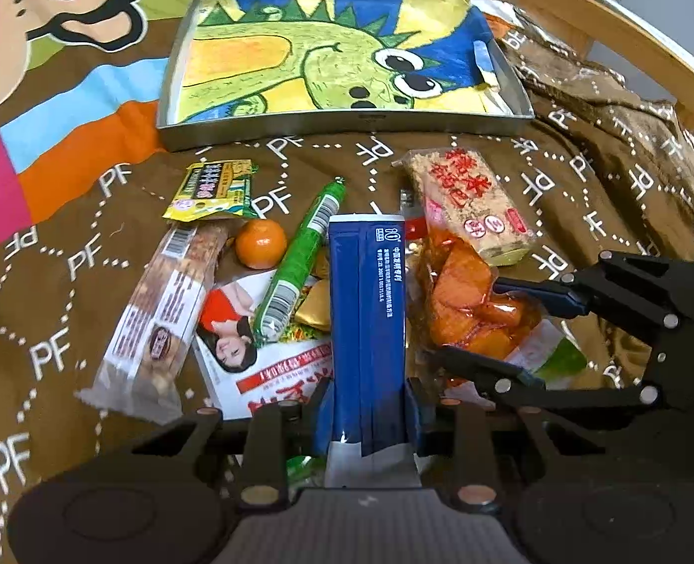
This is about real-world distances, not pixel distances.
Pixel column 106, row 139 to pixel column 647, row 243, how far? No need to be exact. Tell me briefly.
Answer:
Looks like 51 cm.
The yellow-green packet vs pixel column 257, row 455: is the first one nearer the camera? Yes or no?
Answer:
No.
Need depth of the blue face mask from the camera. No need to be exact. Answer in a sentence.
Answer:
The camera can't see the blue face mask from here.
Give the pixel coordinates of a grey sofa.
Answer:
I can't answer that: there isn't a grey sofa in the photo.
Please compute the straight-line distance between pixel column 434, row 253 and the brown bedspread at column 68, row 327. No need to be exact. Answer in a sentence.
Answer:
It comes to 23 cm.
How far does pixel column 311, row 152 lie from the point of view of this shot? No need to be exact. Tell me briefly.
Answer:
Looks like 29 cm.
